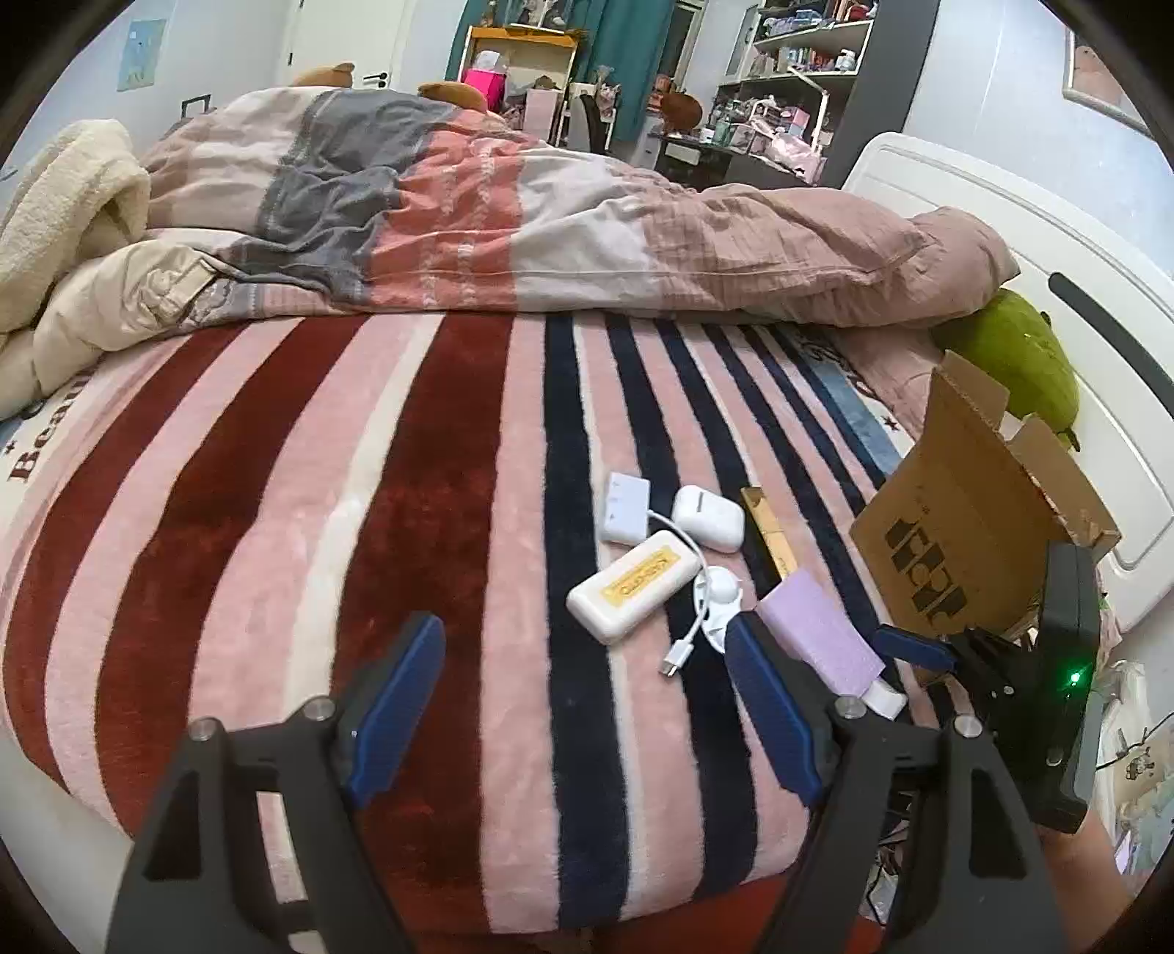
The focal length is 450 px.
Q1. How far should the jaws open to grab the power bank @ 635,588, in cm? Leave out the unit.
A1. 3.4

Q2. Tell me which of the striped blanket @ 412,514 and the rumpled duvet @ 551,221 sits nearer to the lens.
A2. striped blanket

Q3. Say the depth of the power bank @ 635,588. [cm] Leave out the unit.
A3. 23.3

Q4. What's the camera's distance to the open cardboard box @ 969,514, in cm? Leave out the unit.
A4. 21.2

